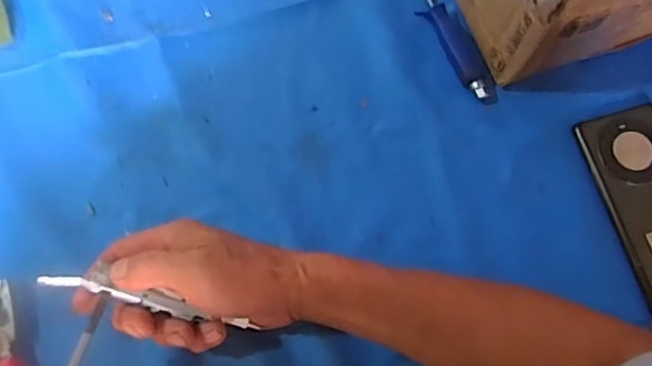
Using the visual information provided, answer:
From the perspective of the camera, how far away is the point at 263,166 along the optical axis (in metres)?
0.472

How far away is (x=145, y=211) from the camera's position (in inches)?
18.36

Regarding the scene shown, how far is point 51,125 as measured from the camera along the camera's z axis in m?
0.480

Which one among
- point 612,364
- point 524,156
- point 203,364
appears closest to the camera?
point 612,364

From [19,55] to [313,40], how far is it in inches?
9.29

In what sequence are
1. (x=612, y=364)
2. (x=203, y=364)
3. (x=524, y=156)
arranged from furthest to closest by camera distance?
1. (x=524, y=156)
2. (x=203, y=364)
3. (x=612, y=364)

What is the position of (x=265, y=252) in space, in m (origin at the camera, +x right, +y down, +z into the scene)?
(-0.038, 0.044, 0.384)

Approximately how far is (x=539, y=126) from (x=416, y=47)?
0.121m

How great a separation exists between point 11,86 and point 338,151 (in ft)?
0.867

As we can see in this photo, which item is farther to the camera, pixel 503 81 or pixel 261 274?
pixel 503 81

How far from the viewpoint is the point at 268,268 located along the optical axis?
1.228 feet

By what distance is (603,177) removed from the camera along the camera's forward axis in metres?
0.457

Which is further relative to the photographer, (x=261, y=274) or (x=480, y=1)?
(x=480, y=1)

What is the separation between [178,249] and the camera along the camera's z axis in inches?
14.85

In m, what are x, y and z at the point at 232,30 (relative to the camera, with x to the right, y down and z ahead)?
(-0.077, -0.128, 0.505)

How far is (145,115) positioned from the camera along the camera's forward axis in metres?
0.484

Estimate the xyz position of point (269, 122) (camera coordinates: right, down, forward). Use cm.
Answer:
(-4.5, -4.8, 48.2)

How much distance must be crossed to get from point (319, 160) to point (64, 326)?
0.218 metres

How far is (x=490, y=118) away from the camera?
1.573ft

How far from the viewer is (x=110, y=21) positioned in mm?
511

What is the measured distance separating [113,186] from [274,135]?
12.7 centimetres

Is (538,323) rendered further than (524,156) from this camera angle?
No

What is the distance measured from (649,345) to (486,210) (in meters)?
0.147
